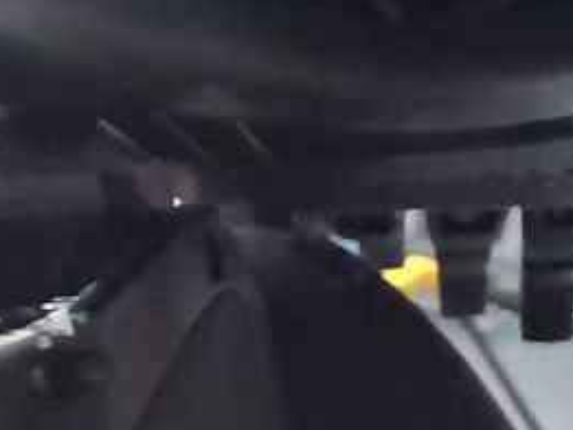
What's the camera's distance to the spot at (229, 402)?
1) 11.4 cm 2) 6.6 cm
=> 2
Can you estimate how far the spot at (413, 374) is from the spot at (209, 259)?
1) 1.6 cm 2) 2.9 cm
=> 2
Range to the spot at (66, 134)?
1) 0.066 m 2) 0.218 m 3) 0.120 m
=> 1
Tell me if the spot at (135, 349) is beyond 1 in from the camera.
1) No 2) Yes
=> 2
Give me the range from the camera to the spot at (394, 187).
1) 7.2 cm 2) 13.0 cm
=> 1
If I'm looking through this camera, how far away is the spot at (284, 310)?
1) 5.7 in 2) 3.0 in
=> 2
